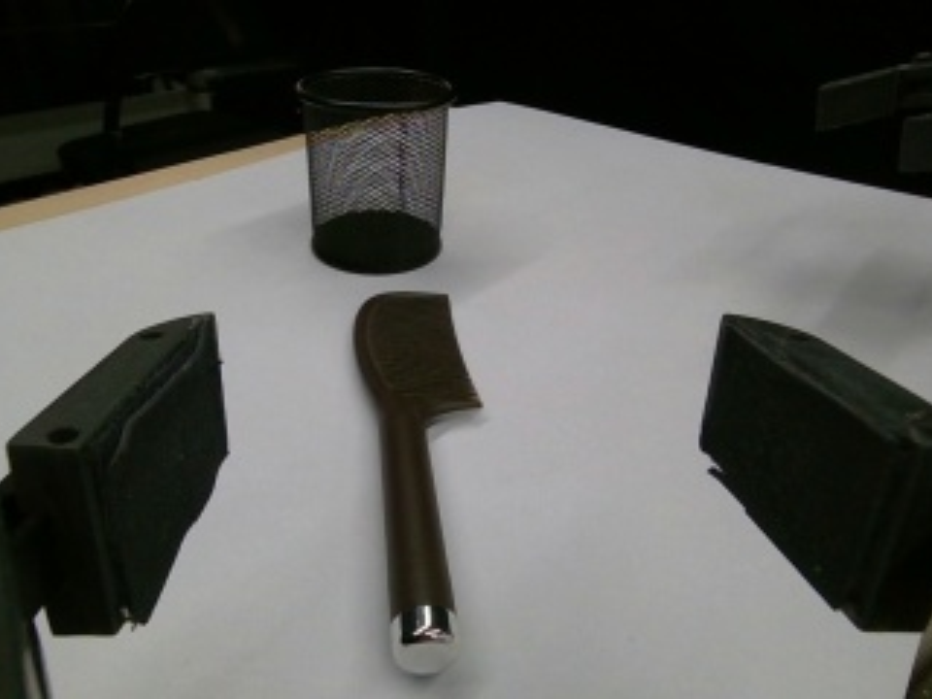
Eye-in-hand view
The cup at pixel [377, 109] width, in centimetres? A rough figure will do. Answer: About 8 cm.
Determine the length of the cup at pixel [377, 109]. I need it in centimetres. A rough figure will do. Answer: Approximately 13 cm.
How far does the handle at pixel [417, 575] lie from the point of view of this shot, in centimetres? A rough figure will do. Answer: It's roughly 18 cm from the lens.
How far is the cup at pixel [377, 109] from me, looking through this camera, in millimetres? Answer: 321 mm from the camera.
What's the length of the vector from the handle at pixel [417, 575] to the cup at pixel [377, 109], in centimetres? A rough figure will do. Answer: Roughly 23 cm.
